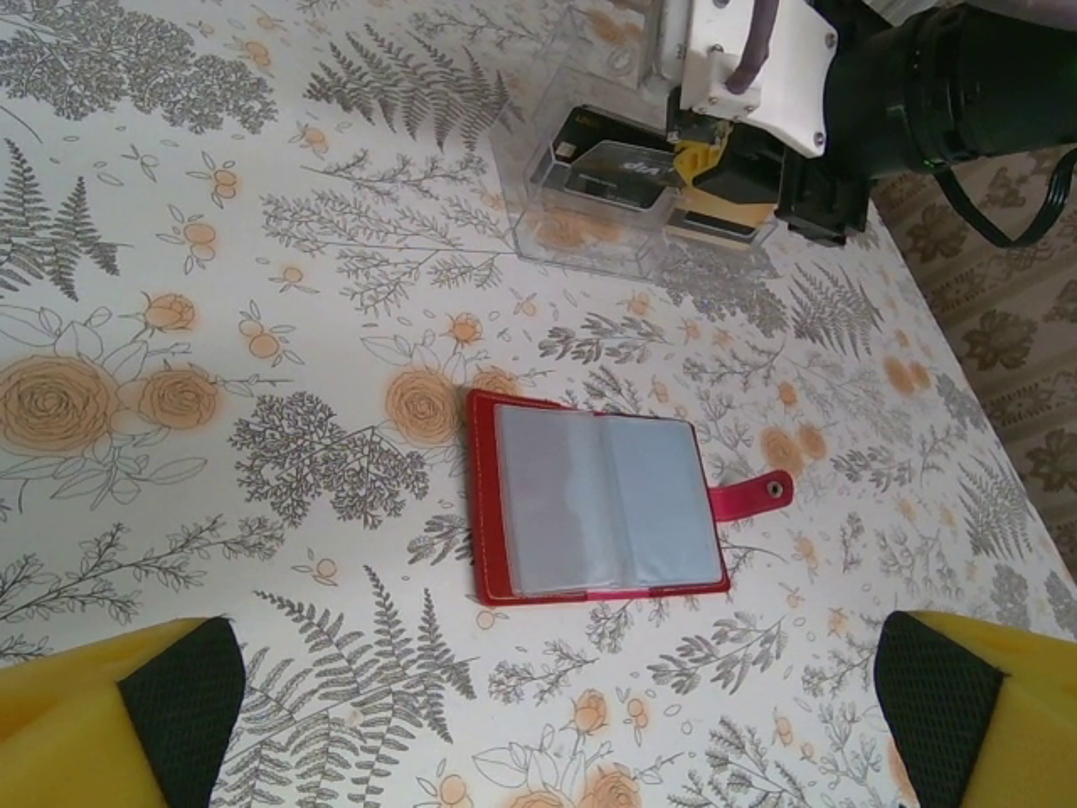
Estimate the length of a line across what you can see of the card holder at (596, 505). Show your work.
Real size: about 9.9 cm
Edge pixels: (628, 416), (636, 595)
Size in the image = sqrt((636 - 628)^2 + (595 - 416)^2) = 179 px
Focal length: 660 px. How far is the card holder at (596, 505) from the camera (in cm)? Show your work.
Distance from the camera = focal length * real size / size in the image = 660 * 9.9 / 179 = 36.5 cm
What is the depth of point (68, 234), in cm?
26.6
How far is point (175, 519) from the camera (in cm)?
24.4
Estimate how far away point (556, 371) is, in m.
0.376
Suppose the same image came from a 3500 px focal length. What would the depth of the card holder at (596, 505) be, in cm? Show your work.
Distance from the camera = focal length * real size / size in the image = 3500 * 9.9 / 179 = 193.6 cm
